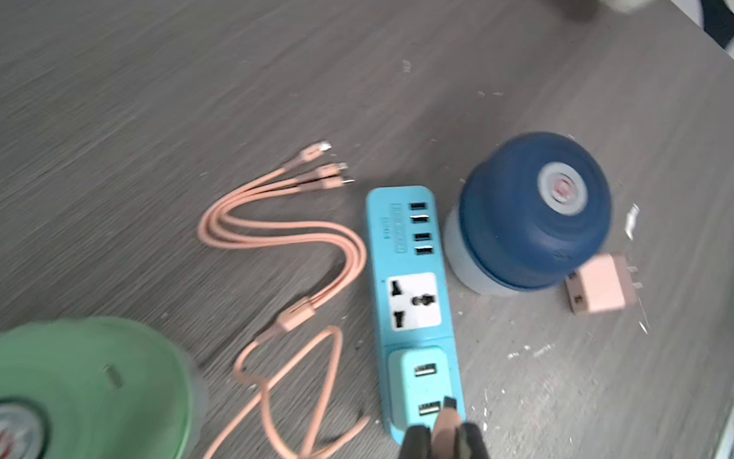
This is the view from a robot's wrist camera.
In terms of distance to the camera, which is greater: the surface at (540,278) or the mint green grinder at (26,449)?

That would be the surface at (540,278).

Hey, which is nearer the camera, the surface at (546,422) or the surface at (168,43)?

I'd say the surface at (546,422).

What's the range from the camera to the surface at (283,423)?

Maybe 10.7 in.

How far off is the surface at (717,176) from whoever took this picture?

The depth is 14.4 in.

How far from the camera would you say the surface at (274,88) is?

Maybe 13.5 in.

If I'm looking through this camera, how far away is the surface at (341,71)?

Depth: 13.9 in.

